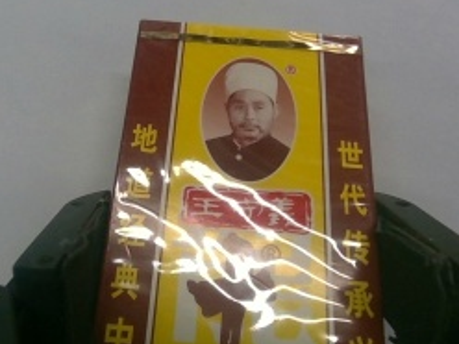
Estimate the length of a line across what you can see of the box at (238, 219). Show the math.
Actual size ≈ 5.1 cm
Edge pixels: (111, 219), (374, 219)
Apparent size = 374 − 111 = 263 px
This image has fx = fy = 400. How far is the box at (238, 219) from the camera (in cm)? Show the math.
Depth = focal length × actual size / apparent size = 400 × 5.1 / 263 = 7.8 cm
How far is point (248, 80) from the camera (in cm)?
8.8
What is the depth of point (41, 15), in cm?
13.6
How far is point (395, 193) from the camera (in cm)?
12.1
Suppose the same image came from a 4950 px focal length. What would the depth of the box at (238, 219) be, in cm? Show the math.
Depth = focal length × actual size / apparent size = 4950 × 5.1 / 263 = 96.0 cm
